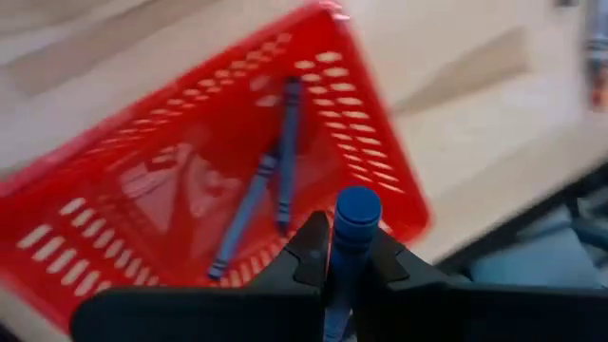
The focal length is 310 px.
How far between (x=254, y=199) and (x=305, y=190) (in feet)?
0.11

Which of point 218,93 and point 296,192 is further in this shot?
point 296,192

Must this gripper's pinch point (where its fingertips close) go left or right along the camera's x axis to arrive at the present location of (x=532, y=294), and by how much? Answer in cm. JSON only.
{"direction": "right", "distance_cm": 1.6}

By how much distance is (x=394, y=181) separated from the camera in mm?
152

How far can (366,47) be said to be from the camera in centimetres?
17.8

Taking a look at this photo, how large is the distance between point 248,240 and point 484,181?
179 millimetres

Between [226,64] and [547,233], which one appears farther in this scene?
[547,233]

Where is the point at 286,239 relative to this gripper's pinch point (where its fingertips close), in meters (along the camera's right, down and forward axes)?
(-0.022, 0.023, 0.086)

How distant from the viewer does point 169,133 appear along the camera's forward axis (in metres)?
0.16

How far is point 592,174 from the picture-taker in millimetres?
250

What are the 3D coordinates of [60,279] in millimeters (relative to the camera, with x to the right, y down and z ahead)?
(-103, 45, 127)

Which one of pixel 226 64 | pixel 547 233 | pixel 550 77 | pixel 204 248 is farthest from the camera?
pixel 547 233

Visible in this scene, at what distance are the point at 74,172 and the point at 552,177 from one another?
325 mm

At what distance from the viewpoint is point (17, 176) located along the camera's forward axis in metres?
0.11

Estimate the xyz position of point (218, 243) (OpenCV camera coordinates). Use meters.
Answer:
(-0.054, 0.043, 0.187)

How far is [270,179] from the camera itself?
183 millimetres

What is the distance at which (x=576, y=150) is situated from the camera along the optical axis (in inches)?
9.70

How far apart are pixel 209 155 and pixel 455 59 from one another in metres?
0.16

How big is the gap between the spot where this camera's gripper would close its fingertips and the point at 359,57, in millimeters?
65

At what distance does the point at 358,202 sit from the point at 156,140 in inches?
5.27

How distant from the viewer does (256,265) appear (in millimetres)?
187

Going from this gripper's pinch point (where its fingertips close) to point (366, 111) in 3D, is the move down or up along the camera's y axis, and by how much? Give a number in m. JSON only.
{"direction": "up", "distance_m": 0.046}

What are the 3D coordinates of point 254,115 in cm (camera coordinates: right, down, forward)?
(-2.9, -3.2, 17.1)

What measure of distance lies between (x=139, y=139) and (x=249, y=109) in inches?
2.28

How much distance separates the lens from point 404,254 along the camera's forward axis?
0.236 feet

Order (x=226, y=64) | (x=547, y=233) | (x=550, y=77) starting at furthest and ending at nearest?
1. (x=547, y=233)
2. (x=550, y=77)
3. (x=226, y=64)

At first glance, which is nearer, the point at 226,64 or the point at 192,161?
the point at 226,64
